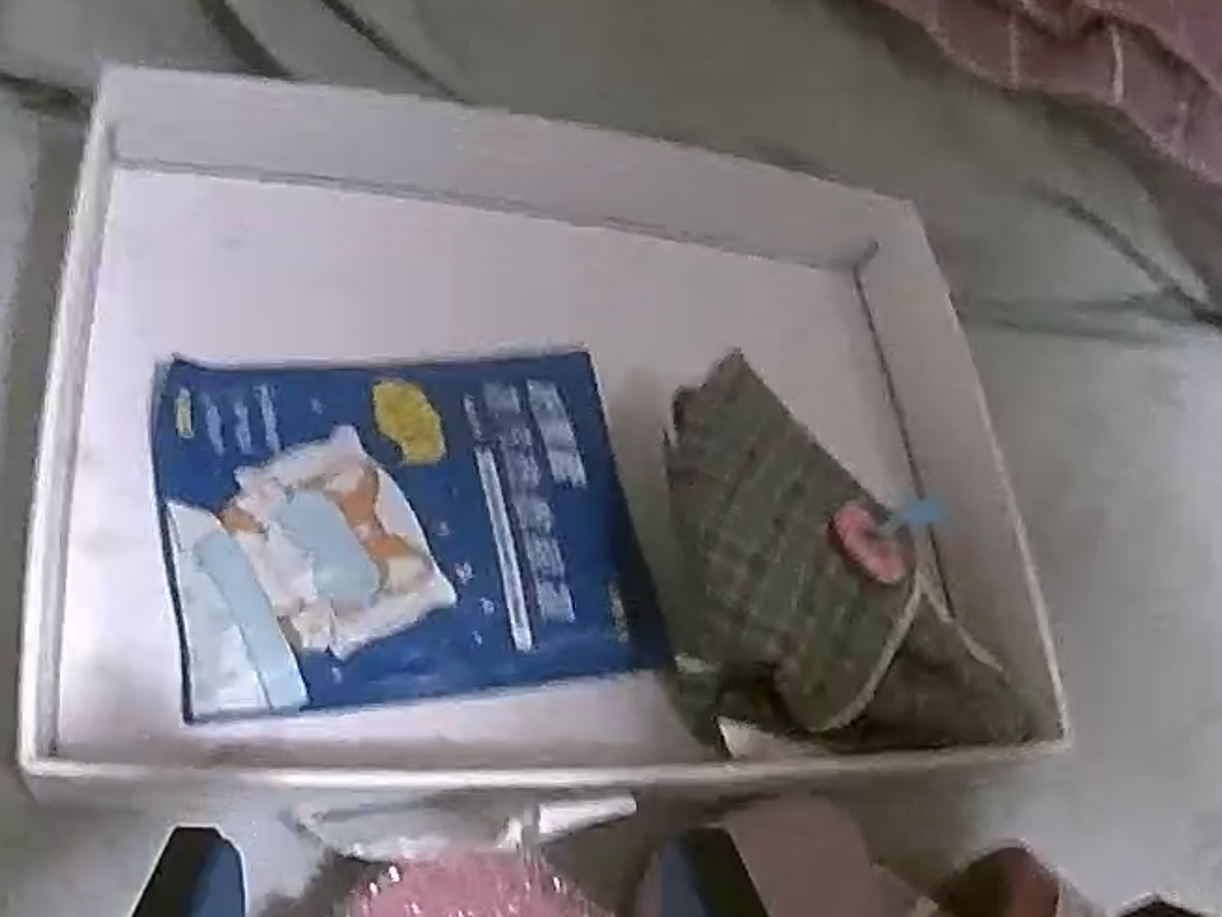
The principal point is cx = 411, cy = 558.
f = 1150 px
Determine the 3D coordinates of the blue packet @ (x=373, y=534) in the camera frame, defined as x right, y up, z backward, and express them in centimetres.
[-1.7, 0.7, -29.1]
